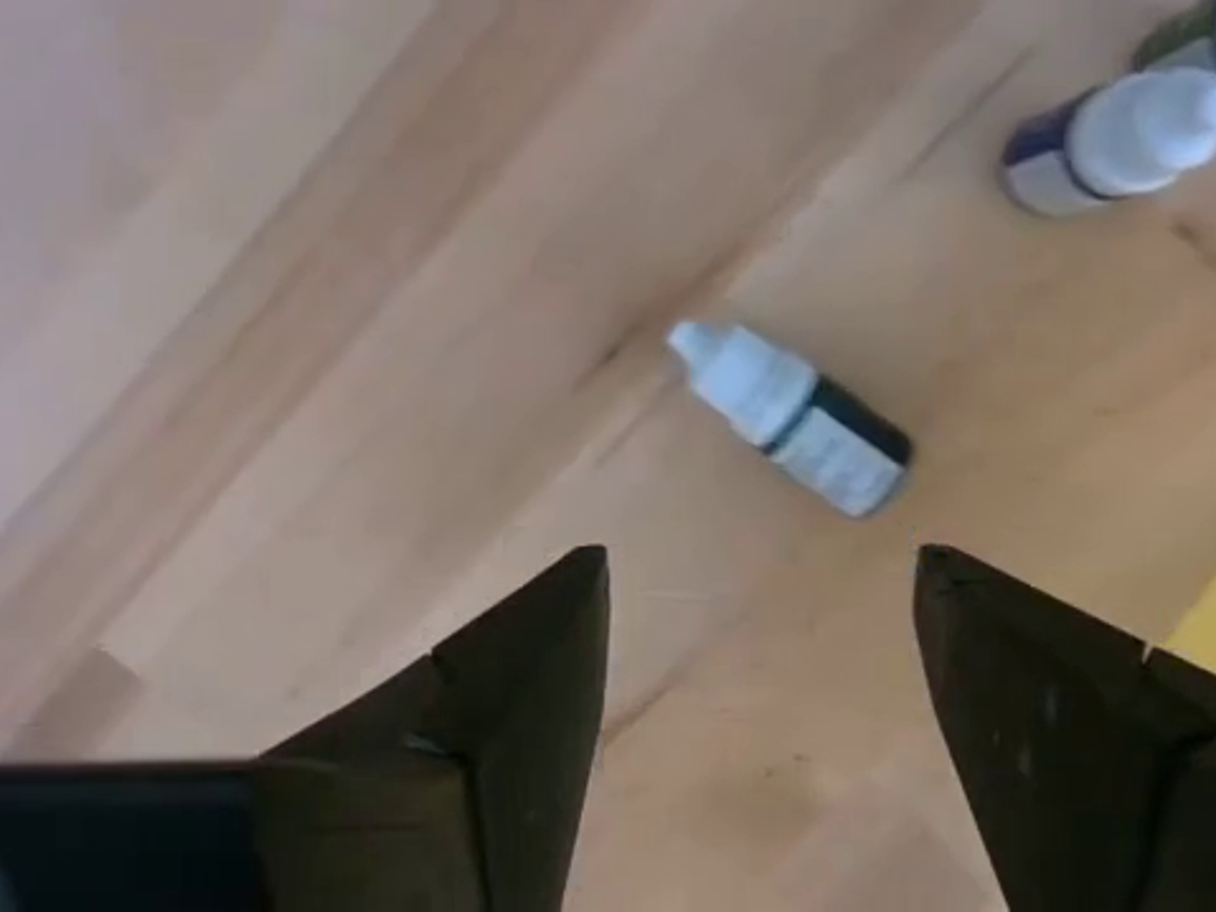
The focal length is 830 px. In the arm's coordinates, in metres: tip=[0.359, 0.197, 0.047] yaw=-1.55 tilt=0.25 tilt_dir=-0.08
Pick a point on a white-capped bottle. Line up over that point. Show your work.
White-capped bottle: pixel (793, 412)
Where the gripper would land: (746, 512)
Gap right in the image ≈ 0.006 m
Gap up in the image ≈ 0.021 m
Image right, in the arm's axes = (cos(yaw), sin(yaw)) = (cos(-1.55), sin(-1.55)) = (0.021, -1.000)
Image up, in the arm's axes = (-sin(yaw), cos(yaw)) = (1.000, 0.021)
Move = gap right × image right + gap up × image up = 0.006 × (0.021, -1.000) + 0.021 × (1.000, 0.021) = (0.021, -0.006) m
Goal = tip + move = (0.359, 0.197) + (0.021, -0.006) = (0.380, 0.191) m
Distance to move = √(0.021² + (-0.006)²) = 0.022 m
Lined up already (within 0.02 m)? 0.022 ≥ 0.02, so no
